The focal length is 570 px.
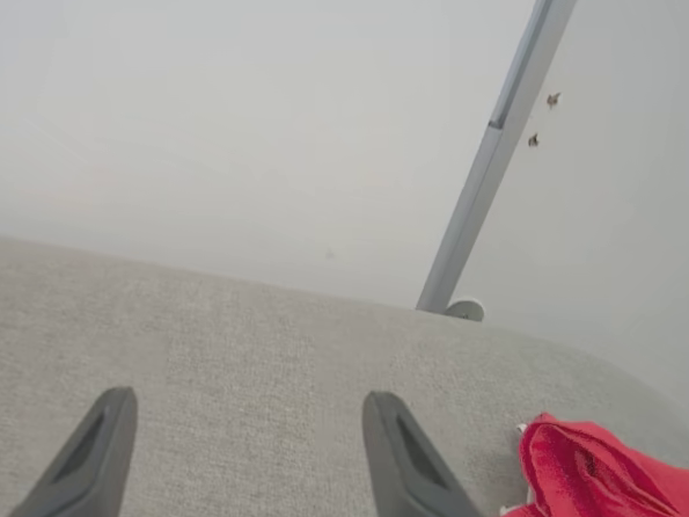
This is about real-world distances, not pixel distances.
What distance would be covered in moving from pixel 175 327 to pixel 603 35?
47.7 centimetres

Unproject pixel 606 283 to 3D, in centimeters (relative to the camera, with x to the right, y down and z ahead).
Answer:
(28.9, 3.1, 70.1)

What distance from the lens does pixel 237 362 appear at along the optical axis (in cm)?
30.0

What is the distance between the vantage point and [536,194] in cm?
64.2

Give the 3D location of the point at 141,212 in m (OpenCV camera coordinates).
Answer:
(-0.189, -0.043, 0.518)

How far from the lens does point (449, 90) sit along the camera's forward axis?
511 mm

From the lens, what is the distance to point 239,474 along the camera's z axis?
23.5cm

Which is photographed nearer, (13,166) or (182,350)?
(182,350)

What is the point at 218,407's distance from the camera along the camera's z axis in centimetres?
26.5

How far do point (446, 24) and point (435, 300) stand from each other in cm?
28.8

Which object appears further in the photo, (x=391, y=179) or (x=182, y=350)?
(x=391, y=179)

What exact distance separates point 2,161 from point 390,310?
367 mm

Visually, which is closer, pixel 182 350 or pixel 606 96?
pixel 182 350

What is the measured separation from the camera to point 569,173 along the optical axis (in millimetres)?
635

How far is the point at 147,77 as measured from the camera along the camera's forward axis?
0.47m

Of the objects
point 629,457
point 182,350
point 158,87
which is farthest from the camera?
point 158,87

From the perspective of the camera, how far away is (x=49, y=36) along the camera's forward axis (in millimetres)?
442

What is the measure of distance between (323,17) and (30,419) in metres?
0.37

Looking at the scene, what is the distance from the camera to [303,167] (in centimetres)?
52.1

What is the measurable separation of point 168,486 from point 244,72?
35.8 centimetres

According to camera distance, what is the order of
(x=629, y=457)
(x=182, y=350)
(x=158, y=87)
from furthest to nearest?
(x=158, y=87) → (x=182, y=350) → (x=629, y=457)

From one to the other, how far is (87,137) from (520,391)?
0.40 metres

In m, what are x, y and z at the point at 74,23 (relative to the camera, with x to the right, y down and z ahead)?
(-0.215, -0.189, 0.441)
